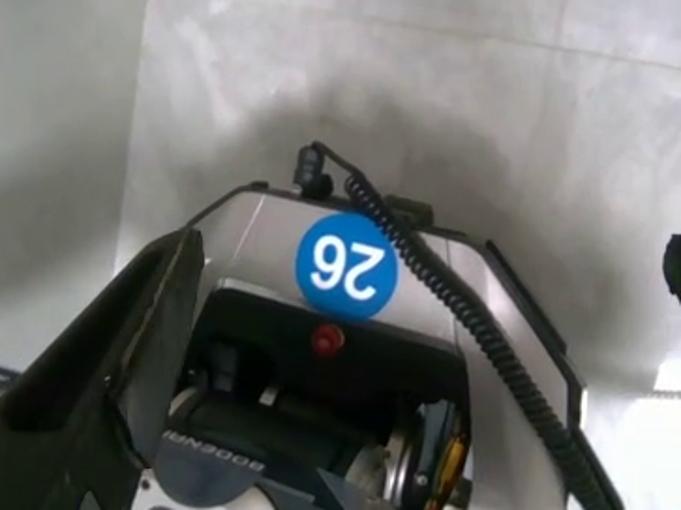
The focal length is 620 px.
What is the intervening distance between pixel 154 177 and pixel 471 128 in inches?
18.04

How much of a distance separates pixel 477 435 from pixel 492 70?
0.422m

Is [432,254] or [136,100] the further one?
[136,100]

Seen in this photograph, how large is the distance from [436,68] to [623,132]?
22.9 cm

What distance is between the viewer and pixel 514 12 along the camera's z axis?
686 millimetres

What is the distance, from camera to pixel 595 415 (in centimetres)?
70.1

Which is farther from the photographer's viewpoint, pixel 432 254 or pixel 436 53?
pixel 436 53

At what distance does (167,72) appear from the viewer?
0.875 m

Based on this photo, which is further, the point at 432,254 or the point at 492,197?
the point at 492,197

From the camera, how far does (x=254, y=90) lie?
2.718 feet

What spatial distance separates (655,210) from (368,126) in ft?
1.161

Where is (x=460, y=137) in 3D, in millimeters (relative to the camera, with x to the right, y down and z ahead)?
(145, -140, 730)

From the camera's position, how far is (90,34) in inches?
31.28

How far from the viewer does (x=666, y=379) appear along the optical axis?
2.191 ft

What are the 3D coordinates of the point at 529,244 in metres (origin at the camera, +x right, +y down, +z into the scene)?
(0.223, -0.012, 0.708)

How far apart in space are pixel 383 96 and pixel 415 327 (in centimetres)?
35.6

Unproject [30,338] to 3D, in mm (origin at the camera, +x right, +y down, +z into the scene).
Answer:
(-404, 110, 841)

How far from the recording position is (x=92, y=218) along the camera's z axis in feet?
2.923

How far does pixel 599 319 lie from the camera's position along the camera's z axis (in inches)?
27.03

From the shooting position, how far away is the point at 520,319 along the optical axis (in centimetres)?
49.3

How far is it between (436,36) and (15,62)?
1.567 ft
